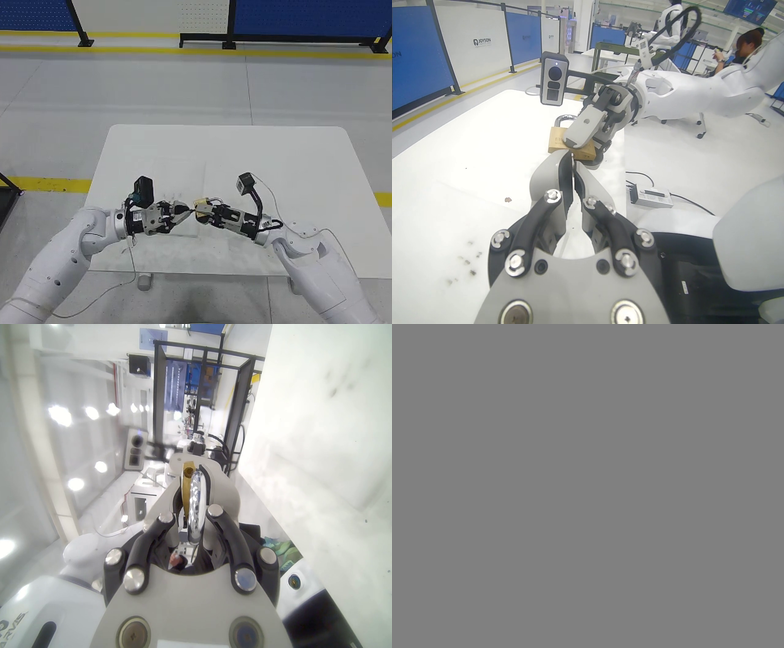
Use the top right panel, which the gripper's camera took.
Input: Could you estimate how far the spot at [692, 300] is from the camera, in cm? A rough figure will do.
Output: 45
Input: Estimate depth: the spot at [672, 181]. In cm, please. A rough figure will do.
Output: 123
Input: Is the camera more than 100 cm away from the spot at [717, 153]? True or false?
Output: true
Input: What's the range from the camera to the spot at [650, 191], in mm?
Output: 1031
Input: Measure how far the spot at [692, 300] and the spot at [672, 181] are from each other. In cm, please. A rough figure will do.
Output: 93
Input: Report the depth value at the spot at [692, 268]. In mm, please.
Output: 526
